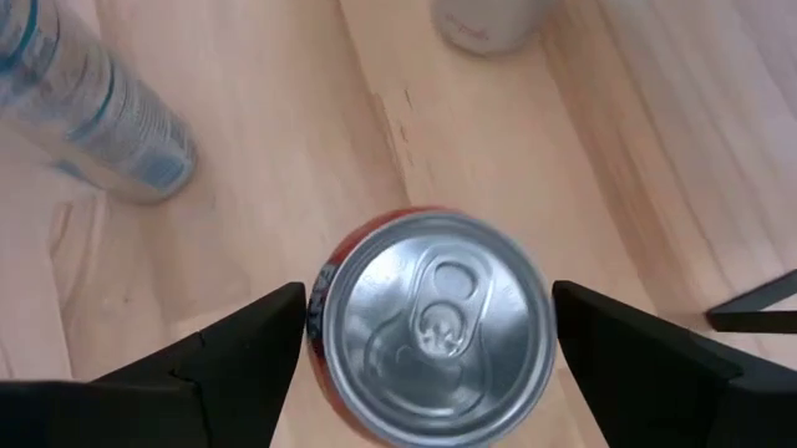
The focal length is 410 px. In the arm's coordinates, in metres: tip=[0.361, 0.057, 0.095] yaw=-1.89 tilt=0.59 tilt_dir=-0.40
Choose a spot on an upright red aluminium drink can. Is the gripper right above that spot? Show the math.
Upright red aluminium drink can: pixel (433, 326)
Going straight down, the gripper lands at: (434, 294)
Gap right in the image ~ -0.003 m
Gap up in the image ~ -0.008 m
Image right, in the arm's axes = (cos(yaw), sin(yaw)) = (cos(-1.89), sin(-1.89)) = (-0.314, -0.949)
Image up, in the arm's axes = (-sin(yaw), cos(yaw)) = (0.949, -0.314)
Move = gap right * image right + gap up * image up = -0.003 * (-0.314, -0.949) + (-0.008) * (0.949, -0.314) = (-0.007, 0.005) m
Target = tip + move = (0.361, 0.057) + (-0.007, 0.005) = (0.354, 0.062) m
Distance to move = sqrt((-0.007)**2 + 0.005**2) = 0.009 m
Lined up (within 0.02 m)? 0.009 < 0.02, so yes
